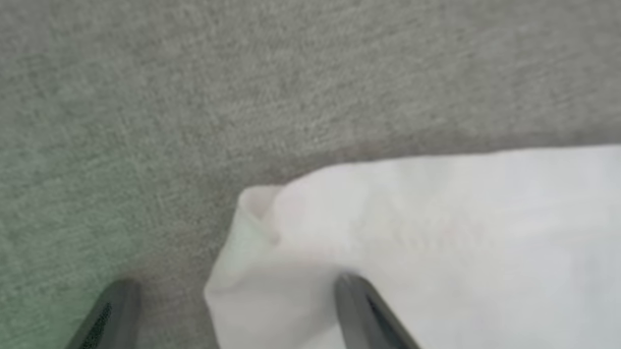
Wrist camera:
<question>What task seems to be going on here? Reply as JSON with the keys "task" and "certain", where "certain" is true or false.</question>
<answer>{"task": "handling a white cloth, perhaps to pick it up or fold it", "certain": false}</answer>
<question>Checking: how far is the spot at (552, 177) from the point located at (509, 290)?</question>
<answer>approx 0.03 m</answer>
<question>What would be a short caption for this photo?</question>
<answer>Open gripper over fabric</answer>
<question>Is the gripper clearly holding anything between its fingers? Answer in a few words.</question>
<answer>No, the fingers look open</answer>
